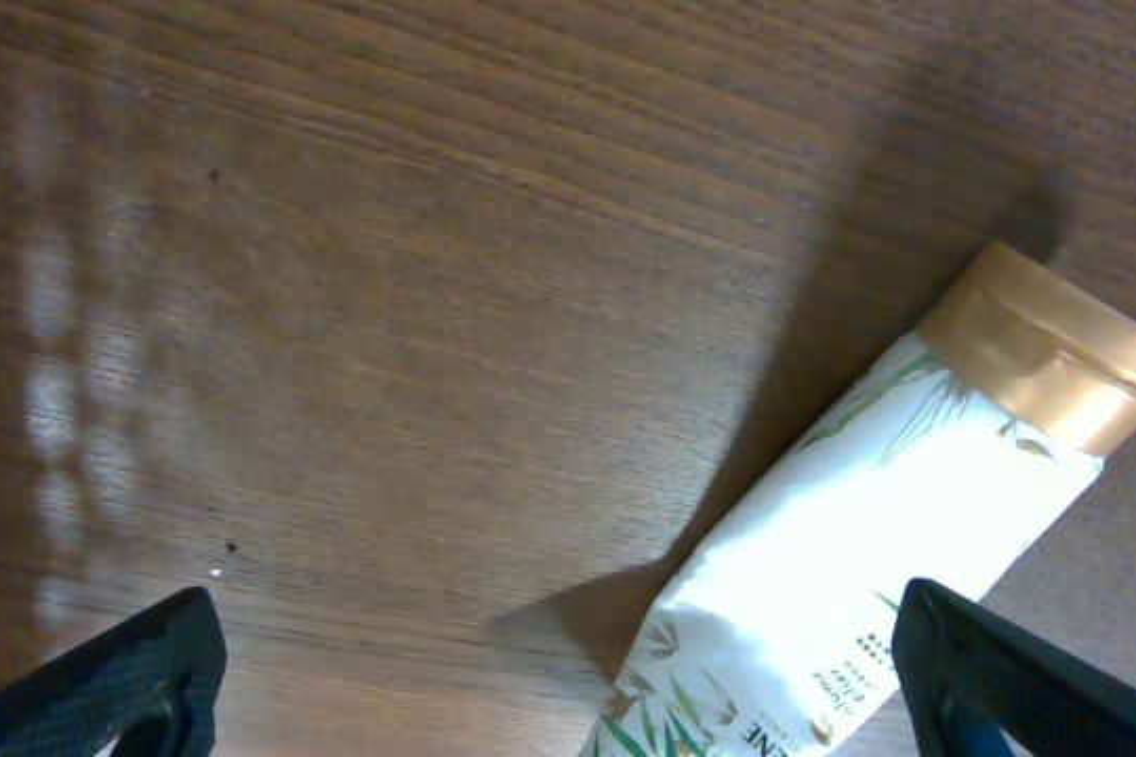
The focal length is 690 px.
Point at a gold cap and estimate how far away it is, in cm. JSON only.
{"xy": [1069, 364], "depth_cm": 13.5}
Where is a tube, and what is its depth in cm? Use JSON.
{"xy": [966, 440], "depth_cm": 14.6}
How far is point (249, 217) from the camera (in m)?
0.162
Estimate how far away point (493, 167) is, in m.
0.159
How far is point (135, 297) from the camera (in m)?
0.170
